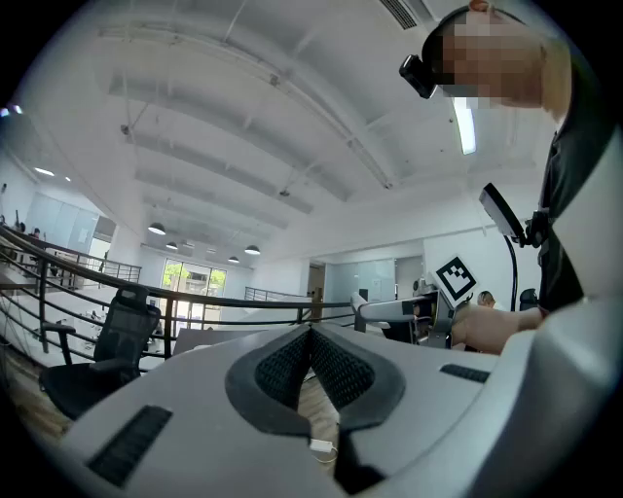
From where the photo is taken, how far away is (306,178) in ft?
10.844

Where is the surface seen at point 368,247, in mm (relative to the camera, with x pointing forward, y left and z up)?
(3262, -1306, 96)

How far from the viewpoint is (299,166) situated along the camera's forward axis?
2863mm

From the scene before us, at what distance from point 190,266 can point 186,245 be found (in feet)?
3.340

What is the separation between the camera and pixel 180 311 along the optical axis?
5.897 meters

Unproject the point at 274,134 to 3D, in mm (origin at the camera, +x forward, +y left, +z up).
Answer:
(2252, 695, 2165)

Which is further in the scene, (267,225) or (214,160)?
(267,225)

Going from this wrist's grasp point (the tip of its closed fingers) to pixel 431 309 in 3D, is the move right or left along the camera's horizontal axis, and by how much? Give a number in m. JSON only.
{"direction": "right", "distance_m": 0.169}

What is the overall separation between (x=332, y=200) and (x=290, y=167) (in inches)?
63.43

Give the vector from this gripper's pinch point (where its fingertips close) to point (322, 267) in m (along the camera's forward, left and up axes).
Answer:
(5.900, -0.444, -0.620)

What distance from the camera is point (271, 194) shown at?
12.995 feet

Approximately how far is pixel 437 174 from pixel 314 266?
4843 millimetres

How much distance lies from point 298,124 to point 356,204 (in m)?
2.360

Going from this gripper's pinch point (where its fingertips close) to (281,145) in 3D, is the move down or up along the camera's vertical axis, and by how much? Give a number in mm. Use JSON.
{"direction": "up", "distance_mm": 2134}

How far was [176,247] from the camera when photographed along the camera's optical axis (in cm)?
518.8

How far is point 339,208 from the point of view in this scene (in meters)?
4.074

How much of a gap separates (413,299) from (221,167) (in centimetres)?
436.0

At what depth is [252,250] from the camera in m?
4.889

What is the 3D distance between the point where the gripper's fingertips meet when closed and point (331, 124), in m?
2.625

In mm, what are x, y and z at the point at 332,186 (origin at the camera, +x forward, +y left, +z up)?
(3474, -517, 1638)

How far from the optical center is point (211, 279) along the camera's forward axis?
623.1 centimetres

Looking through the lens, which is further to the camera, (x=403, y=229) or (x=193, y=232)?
(x=193, y=232)

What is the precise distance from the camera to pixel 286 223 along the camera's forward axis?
576.6 cm

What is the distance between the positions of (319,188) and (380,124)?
2.076 m

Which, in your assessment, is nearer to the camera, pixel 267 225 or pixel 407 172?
pixel 407 172

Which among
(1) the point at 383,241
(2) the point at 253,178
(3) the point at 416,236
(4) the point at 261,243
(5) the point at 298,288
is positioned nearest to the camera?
(3) the point at 416,236

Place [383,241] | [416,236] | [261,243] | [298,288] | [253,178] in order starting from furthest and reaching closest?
[261,243] → [298,288] → [253,178] → [383,241] → [416,236]
